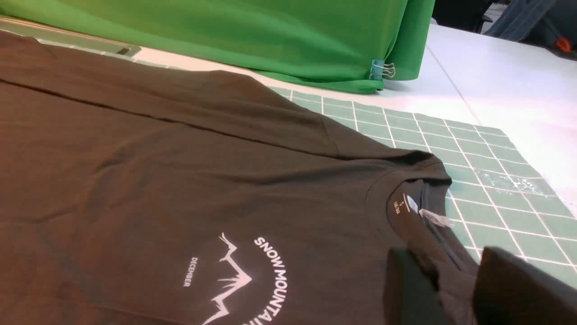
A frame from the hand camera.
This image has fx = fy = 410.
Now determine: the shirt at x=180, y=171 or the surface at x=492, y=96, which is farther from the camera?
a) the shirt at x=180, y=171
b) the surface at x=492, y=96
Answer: b) the surface at x=492, y=96
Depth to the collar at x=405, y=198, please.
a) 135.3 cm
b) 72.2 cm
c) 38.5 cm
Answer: c) 38.5 cm
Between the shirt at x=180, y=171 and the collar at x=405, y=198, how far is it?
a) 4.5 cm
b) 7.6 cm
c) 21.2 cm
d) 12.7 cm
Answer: c) 21.2 cm
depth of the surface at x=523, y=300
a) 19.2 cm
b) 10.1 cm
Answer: b) 10.1 cm
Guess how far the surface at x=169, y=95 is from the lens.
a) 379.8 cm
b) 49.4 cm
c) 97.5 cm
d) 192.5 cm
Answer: b) 49.4 cm
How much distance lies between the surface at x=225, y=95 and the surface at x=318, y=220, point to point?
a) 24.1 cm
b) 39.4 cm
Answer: a) 24.1 cm
